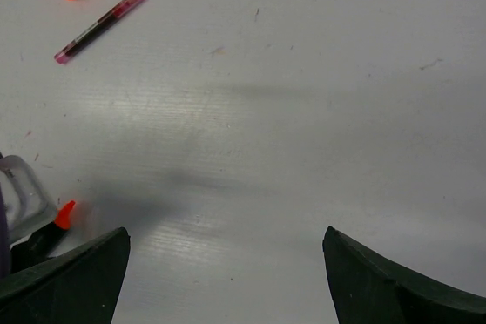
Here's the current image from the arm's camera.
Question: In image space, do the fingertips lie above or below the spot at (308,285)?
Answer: above

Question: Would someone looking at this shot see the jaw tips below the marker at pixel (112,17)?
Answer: yes

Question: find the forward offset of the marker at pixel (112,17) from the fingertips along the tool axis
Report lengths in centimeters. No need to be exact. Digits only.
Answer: 25

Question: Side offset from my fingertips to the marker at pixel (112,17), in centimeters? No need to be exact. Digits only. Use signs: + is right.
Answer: -11

